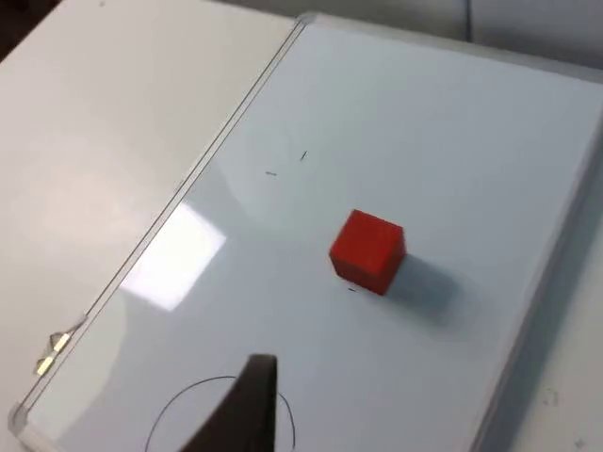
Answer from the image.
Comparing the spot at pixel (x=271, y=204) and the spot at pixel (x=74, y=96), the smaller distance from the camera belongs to the spot at pixel (x=271, y=204).
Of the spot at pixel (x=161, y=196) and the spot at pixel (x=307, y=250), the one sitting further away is the spot at pixel (x=161, y=196).
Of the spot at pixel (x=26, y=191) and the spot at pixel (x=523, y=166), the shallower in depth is the spot at pixel (x=523, y=166).
